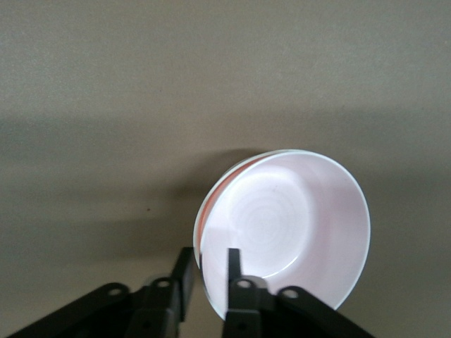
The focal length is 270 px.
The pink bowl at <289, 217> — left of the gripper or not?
No
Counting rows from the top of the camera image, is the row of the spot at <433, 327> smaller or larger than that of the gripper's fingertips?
Larger
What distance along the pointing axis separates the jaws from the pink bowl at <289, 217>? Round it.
5 cm
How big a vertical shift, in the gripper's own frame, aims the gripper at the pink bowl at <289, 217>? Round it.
2 cm up
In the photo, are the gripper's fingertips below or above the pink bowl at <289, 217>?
Below
